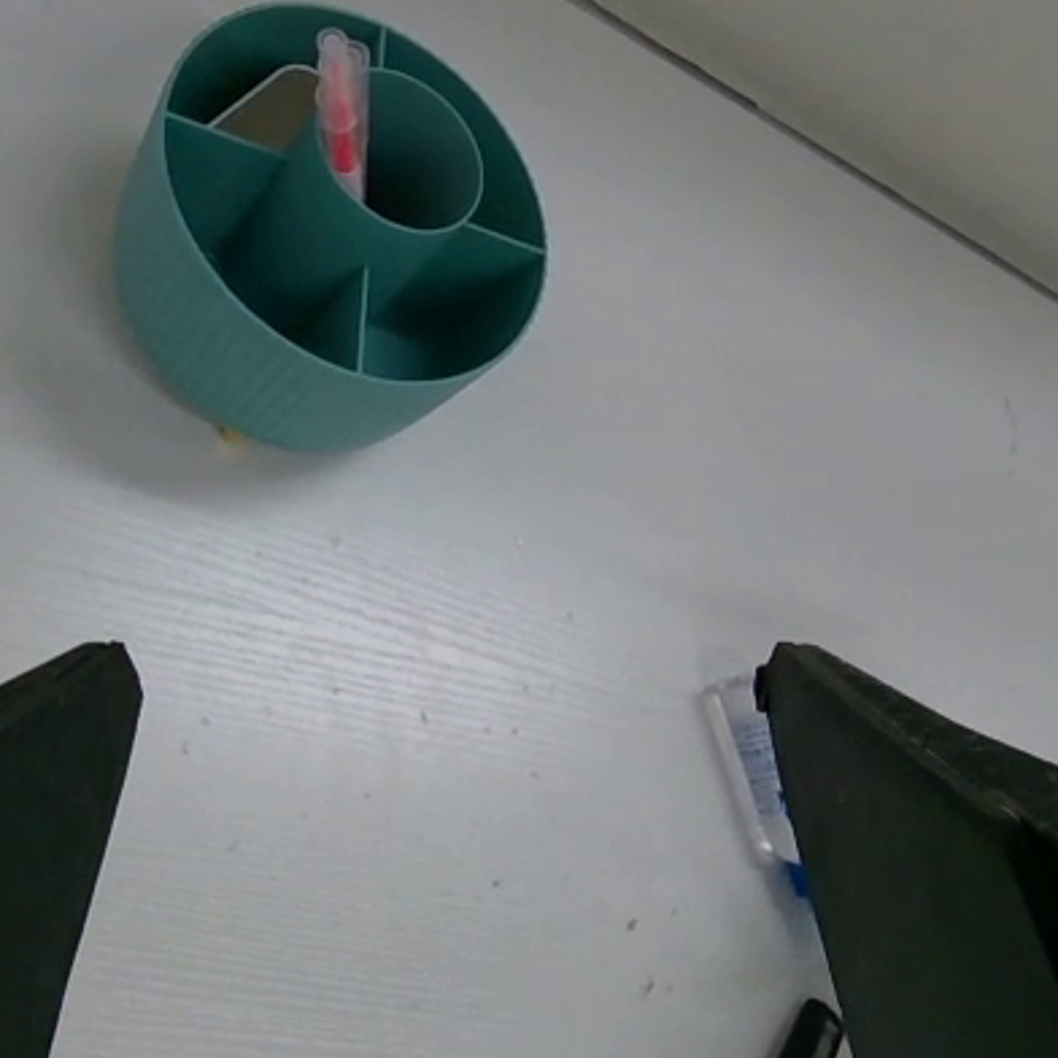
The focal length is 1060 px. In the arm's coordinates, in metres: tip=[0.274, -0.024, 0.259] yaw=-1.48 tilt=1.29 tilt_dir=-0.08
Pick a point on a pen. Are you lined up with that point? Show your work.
Pen: pixel (344, 103)
Where the gripper would land if lowered straight down: (93, 822)
Error right in the image ≈ 0.021 m
Error up in the image ≈ 0.200 m
Image right, in the arm's axes = (cos(yaw), sin(yaw)) = (cos(-1.48), sin(-1.48)) = (0.091, -0.996)
Image up, in the arm's axes = (-sin(yaw), cos(yaw)) = (0.996, 0.091)
Move = error right · image right + error up · image up = 0.021 · (0.091, -0.996) + 0.200 · (0.996, 0.091) = (0.201, -0.003) m
New position = tip + move = (0.274, -0.024) + (0.201, -0.003) = (0.475, -0.027) m
Length of the move = √(0.201² + (-0.003)²) = 0.201 m
Lined up (within 0.02 m)? 0.201 ≥ 0.02, so no
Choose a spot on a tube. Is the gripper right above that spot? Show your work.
Tube: pixel (751, 765)
Where the gripper would land if lowered straight down: (93, 822)
Error right in the image ≈ 0.294 m
Error up in the image ≈ 0.040 m
Image right, in the arm's axes = (cos(yaw), sin(yaw)) = (cos(-1.48), sin(-1.48)) = (0.091, -0.996)
Image up, in the arm's axes = (-sin(yaw), cos(yaw)) = (0.996, 0.091)
Move = error right · image right + error up · image up = 0.294 · (0.091, -0.996) + 0.040 · (0.996, 0.091) = (0.067, -0.289) m
New position = tip + move = (0.274, -0.024) + (0.067, -0.289) = (0.341, -0.313) m
Length of the move = √(0.067² + (-0.289)²) = 0.297 m
Lined up (within 0.02 m)? 0.297 ≥ 0.02, so no
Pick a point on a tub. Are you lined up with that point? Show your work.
Tub: pixel (327, 238)
Where the gripper would land if lowered straight down: (93, 822)
Error right in the image ≈ 0.035 m
Error up in the image ≈ 0.185 m
Image right, in the arm's axes = (cos(yaw), sin(yaw)) = (cos(-1.48), sin(-1.48)) = (0.091, -0.996)
Image up, in the arm's axes = (-sin(yaw), cos(yaw)) = (0.996, 0.091)
Move = error right · image right + error up · image up = 0.035 · (0.091, -0.996) + 0.185 · (0.996, 0.091) = (0.187, -0.018) m
New position = tip + move = (0.274, -0.024) + (0.187, -0.018) = (0.461, -0.042) m
Length of the move = √(0.187² + (-0.018)²) = 0.188 m
Lined up (within 0.02 m)? 0.188 ≥ 0.02, so no
